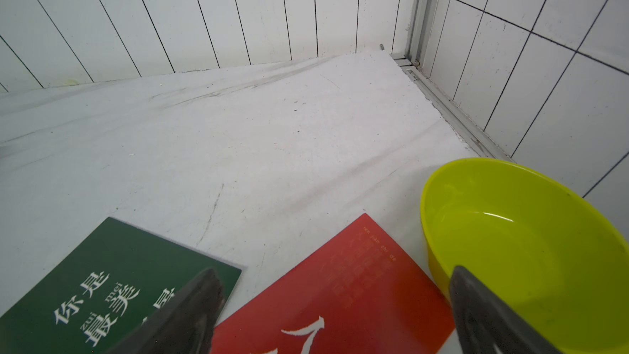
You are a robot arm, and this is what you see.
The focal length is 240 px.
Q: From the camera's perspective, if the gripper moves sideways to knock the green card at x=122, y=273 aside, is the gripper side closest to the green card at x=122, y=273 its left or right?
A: left
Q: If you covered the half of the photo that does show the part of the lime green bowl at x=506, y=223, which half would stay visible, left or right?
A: left
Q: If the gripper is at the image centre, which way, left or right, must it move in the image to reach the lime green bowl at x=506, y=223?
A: right
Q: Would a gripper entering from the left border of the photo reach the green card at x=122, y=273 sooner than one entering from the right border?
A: yes
